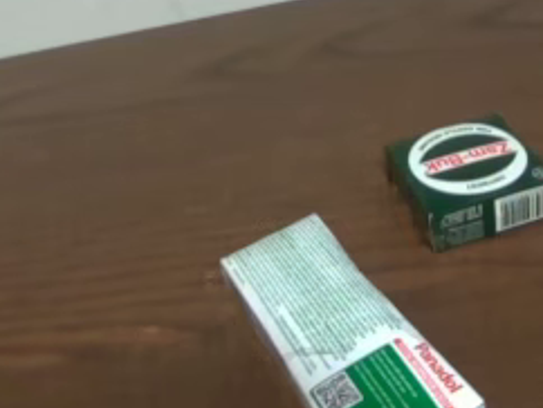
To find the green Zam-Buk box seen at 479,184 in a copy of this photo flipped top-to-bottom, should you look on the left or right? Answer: right
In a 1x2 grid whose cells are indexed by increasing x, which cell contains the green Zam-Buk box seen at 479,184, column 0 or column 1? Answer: column 1
